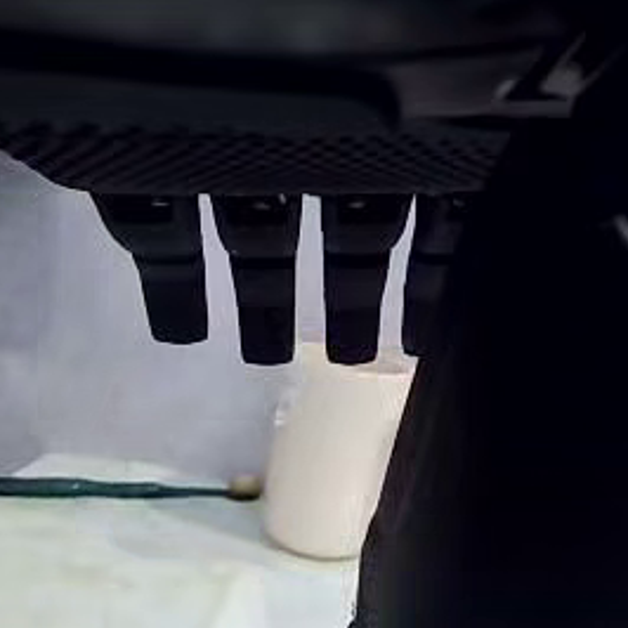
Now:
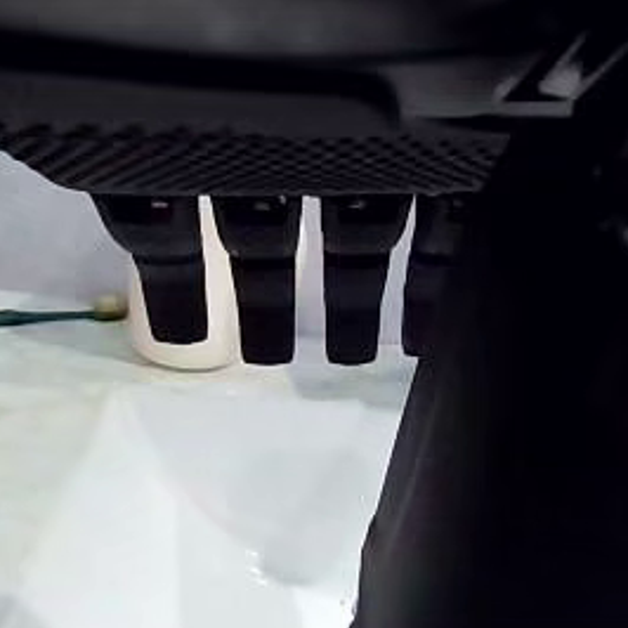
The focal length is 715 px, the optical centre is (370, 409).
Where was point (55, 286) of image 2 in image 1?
[196, 463]
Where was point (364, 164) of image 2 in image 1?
on the gripper
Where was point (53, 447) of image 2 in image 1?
[175, 626]
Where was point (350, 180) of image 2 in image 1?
on the gripper
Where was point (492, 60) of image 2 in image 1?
on the gripper
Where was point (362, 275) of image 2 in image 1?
on the gripper
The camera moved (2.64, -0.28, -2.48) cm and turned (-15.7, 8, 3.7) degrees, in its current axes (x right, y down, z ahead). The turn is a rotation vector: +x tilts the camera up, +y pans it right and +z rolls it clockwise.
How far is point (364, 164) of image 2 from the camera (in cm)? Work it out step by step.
Same point in image 1: it moves with the camera, so can't triangulate
Estimated depth ≈ 7.7 cm
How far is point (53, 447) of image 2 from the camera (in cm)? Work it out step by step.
Same point in image 1: (175, 626)
Lens distortion: small
Without the rotation = (175, 626) rotated by (15.7, -8, -3.7) degrees = (83, 444)
Disparity in x = 83 - 53 = 30 px
Pixels from centre = 83 - 370 = -287 px
Depth = (focal length · move right - pixels from centre · move ahead) / disparity = (715 · 2.64 - (-287) · (-2.48)) / 30 = (1887.6 - 711.76) / 30 = 1175.84 / 30 = 39.2 cm
